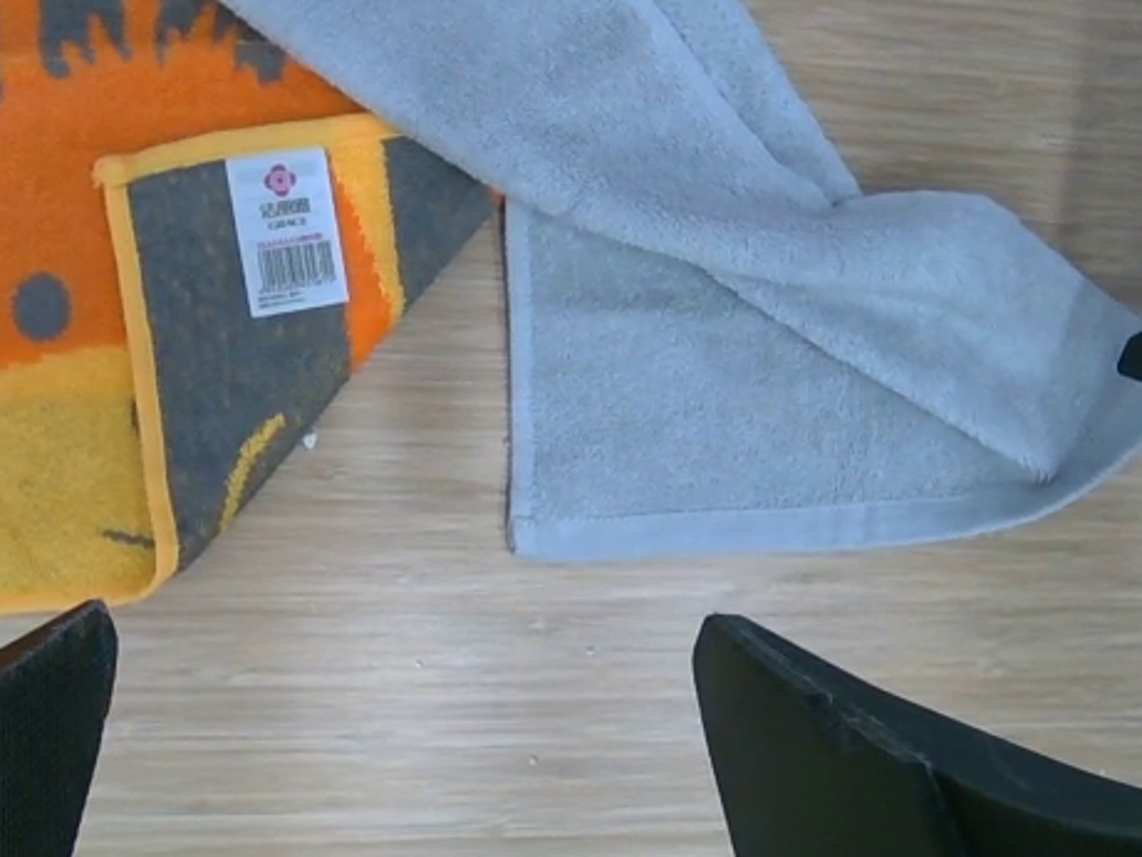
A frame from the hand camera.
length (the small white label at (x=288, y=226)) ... 48 millimetres
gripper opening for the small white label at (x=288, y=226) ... 31 millimetres
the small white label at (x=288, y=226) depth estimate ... 296 millimetres
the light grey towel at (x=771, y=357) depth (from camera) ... 326 millimetres
